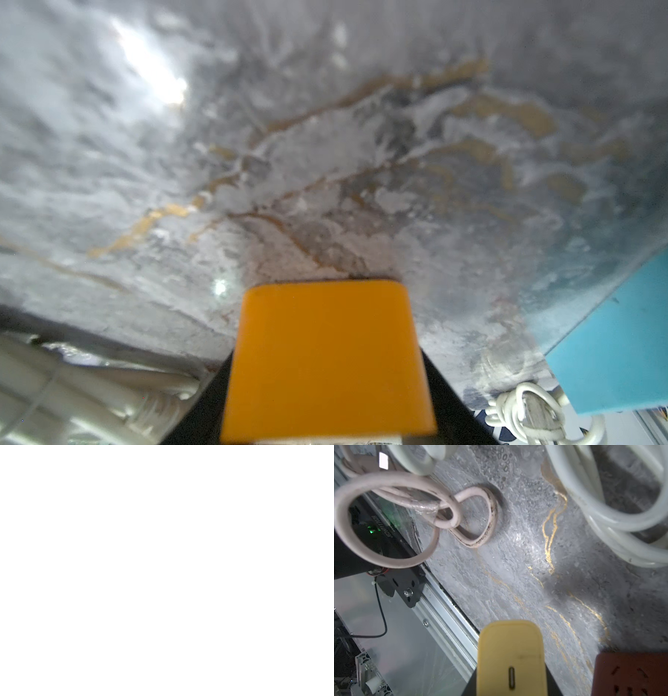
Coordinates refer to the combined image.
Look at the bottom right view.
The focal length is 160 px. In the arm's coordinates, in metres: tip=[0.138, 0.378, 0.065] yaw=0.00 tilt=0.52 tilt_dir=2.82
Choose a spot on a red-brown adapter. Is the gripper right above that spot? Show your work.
Red-brown adapter: pixel (660, 688)
Going straight down, the gripper lands at: (546, 620)
Offset right in the image ≈ 0.073 m
Offset up in the image ≈ -0.002 m
Image right, in the arm's axes = (cos(yaw), sin(yaw)) = (cos(0.00), sin(0.00)) = (1.000, 0.000)
Image up, in the arm's axes = (-sin(yaw), cos(yaw)) = (0.000, 1.000)
Move = offset right × image right + offset up × image up = 0.073 × (1.000, 0.000) + (-0.002) × (0.000, 1.000) = (0.073, -0.002) m
New position = tip + move = (0.138, 0.378) + (0.073, -0.002) = (0.211, 0.376) m
Length of the move = √(0.073² + (-0.002)²) = 0.073 m
Lined up (within 0.02 m)? 0.073 ≥ 0.02, so no
